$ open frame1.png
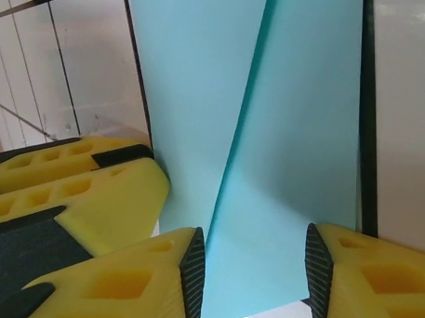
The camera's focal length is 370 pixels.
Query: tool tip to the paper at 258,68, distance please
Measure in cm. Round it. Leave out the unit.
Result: 5
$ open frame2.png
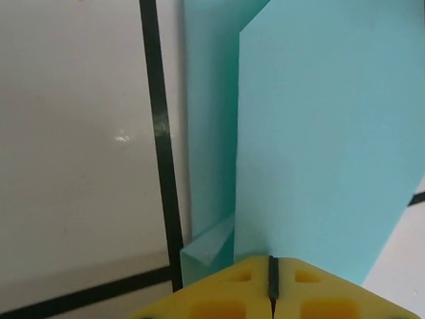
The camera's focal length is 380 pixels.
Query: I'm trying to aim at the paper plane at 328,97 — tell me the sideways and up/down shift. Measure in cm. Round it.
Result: right: 2, up: 3
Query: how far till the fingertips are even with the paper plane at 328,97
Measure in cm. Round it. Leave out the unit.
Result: 4
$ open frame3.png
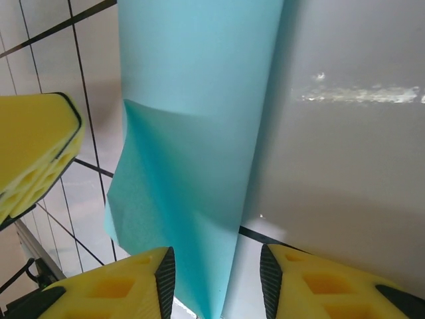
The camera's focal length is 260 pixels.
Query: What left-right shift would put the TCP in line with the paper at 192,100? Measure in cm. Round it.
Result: left: 1
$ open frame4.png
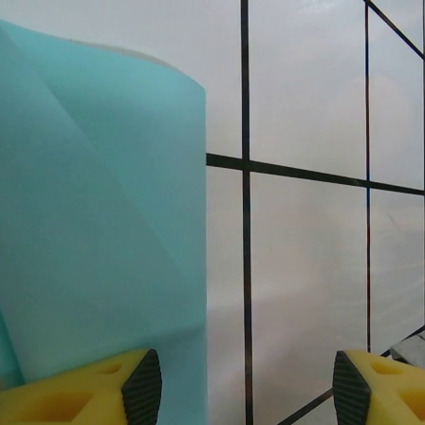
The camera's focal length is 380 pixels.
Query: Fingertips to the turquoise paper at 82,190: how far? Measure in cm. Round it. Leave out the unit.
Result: 6
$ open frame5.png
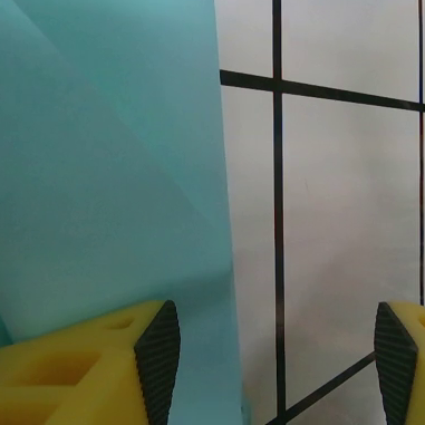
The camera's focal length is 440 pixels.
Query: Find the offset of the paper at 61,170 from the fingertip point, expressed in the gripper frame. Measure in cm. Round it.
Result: left: 4, up: 3, forward: 1
